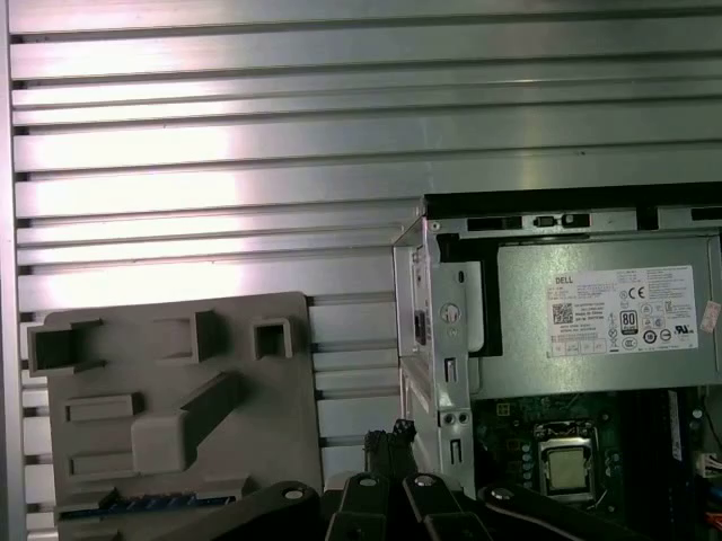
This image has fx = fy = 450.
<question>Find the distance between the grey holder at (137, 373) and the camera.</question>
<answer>Around 36.7 cm.</answer>
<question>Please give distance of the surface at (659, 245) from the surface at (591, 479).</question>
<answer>Around 22.7 cm.</answer>
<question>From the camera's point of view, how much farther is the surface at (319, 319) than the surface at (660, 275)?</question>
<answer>Around 15.3 cm.</answer>
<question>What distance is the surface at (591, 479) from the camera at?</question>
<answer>Around 35.8 cm.</answer>
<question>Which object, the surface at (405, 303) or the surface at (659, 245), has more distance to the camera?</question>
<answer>The surface at (405, 303).</answer>
